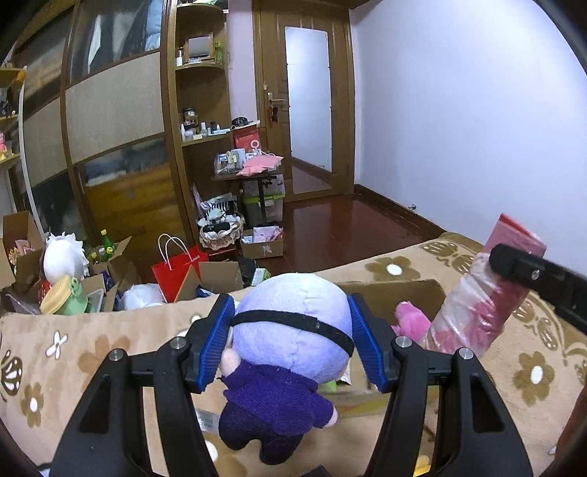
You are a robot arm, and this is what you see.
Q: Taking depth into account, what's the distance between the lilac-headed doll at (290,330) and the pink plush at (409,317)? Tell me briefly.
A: About 21 cm.
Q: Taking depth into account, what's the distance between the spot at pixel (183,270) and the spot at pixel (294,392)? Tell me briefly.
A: About 81 cm.
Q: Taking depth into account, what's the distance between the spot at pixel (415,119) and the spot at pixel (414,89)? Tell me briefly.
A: About 24 cm.
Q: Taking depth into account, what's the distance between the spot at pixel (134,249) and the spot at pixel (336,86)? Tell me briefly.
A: About 208 cm.
